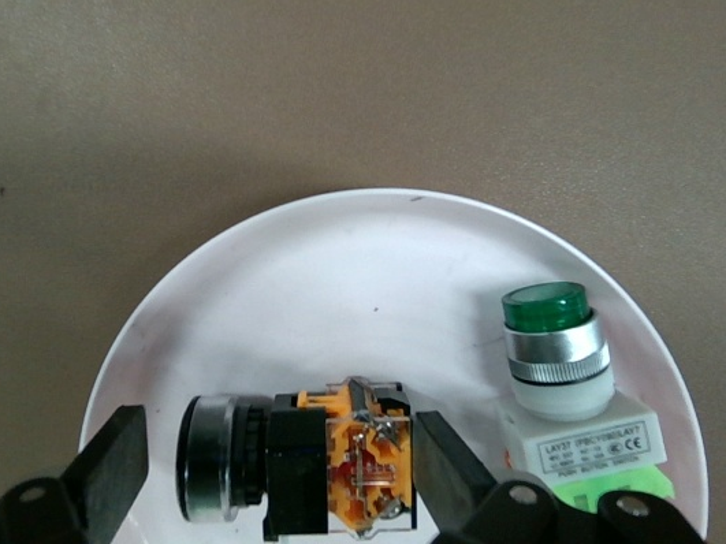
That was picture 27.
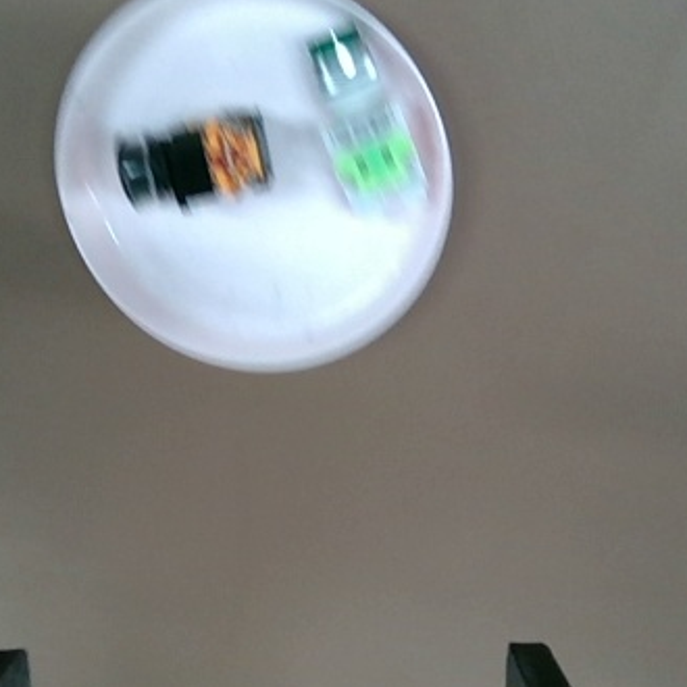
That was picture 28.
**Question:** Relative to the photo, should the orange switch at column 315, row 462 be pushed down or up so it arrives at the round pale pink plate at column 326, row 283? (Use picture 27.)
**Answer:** up

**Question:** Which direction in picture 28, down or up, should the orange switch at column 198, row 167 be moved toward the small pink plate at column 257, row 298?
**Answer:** down

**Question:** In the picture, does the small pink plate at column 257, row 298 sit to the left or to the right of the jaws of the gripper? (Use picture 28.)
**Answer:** left

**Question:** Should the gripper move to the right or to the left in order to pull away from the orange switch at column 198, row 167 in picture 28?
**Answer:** right

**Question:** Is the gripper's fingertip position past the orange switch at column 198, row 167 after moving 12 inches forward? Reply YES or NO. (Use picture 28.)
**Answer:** YES

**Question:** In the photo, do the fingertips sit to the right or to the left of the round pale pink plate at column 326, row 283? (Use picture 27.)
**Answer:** left

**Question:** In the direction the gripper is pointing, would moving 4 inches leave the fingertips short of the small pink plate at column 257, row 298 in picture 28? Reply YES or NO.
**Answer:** YES

